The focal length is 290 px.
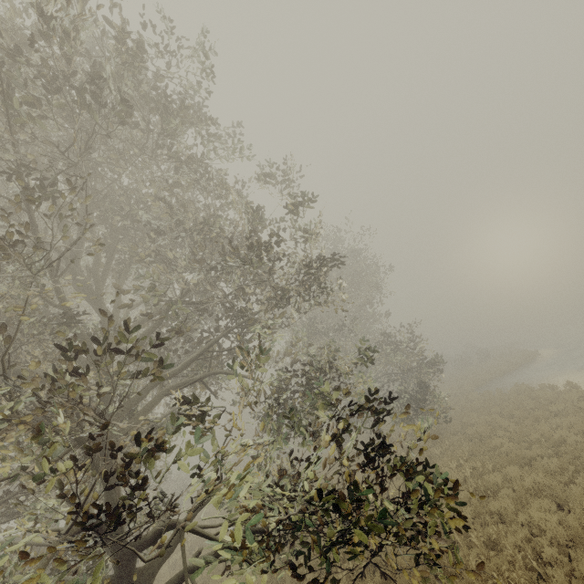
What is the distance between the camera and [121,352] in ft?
12.9

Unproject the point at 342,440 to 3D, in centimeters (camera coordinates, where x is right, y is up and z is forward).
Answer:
(76, -224, 441)

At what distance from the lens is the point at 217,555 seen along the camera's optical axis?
213 inches

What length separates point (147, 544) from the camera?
16.3 ft

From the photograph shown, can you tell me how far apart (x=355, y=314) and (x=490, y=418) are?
10.7 m

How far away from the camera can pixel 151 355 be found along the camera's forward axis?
4.14 meters

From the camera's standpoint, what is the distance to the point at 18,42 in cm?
546

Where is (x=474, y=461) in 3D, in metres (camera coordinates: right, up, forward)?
(7.61, -7.04, 12.15)

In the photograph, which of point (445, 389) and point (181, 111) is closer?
point (181, 111)

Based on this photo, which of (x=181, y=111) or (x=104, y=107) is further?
(x=181, y=111)

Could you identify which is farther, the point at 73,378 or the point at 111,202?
the point at 111,202

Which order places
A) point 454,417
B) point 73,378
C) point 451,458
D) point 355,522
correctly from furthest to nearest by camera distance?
point 454,417
point 451,458
point 73,378
point 355,522

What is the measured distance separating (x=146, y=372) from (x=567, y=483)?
1121 centimetres

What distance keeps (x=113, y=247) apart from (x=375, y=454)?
8.07 metres

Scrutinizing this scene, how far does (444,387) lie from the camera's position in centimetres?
3247

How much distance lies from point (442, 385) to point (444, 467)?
23.9 meters

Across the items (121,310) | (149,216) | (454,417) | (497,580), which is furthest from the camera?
(454,417)

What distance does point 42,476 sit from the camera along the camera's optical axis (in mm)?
2709

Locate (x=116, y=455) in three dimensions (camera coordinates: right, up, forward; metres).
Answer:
(-1.97, -1.83, 3.27)

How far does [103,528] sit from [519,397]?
2085 cm

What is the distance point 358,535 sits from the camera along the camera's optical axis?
2.99 meters
